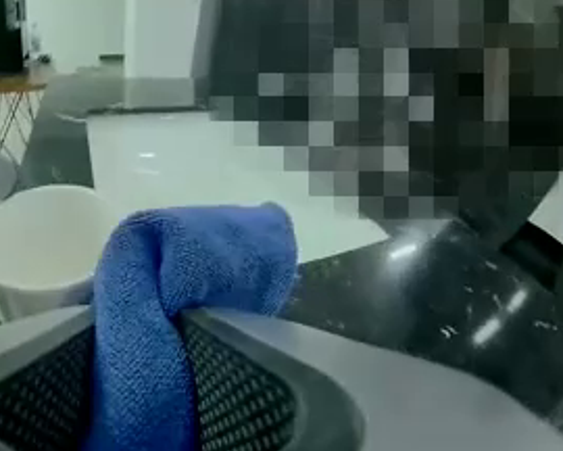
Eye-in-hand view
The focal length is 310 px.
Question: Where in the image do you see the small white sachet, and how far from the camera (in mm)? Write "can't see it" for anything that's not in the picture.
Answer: can't see it

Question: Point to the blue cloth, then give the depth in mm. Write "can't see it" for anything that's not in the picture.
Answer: column 163, row 312, 100 mm

